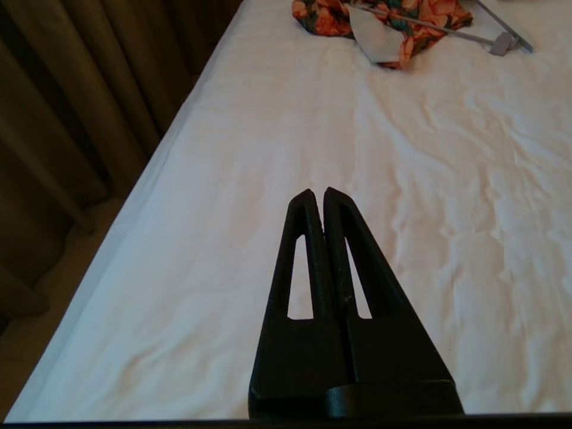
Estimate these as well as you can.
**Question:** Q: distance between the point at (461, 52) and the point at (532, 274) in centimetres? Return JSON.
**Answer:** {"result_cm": 51.3}

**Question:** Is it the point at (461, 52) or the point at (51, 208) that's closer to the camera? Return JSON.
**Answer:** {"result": "point at (461, 52)"}

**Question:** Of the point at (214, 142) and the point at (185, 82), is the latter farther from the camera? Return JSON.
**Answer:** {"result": true}

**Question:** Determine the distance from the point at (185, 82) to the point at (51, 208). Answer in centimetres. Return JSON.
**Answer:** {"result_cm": 95.6}

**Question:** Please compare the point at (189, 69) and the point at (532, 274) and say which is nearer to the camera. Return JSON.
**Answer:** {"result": "point at (532, 274)"}

